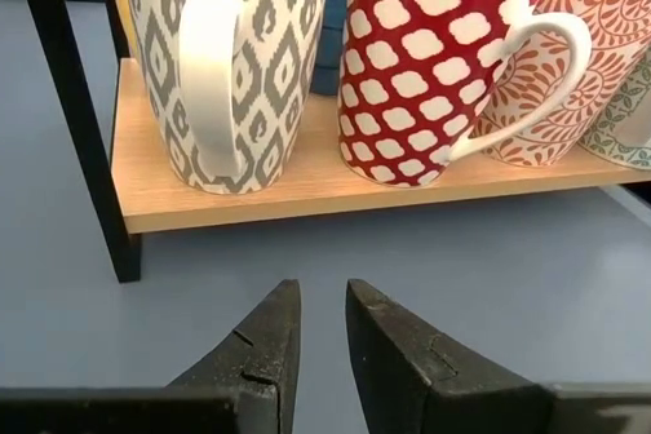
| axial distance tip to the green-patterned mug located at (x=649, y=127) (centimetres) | 15.6 |
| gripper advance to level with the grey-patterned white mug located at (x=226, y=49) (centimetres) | 6.2 |
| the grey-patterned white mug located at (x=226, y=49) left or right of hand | left |
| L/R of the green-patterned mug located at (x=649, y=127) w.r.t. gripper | right |
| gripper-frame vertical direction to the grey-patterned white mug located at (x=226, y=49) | up |
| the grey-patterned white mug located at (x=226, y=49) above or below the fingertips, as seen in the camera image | above |
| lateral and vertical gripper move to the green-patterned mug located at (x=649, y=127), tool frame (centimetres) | right: 20.0 and up: 2.7 |
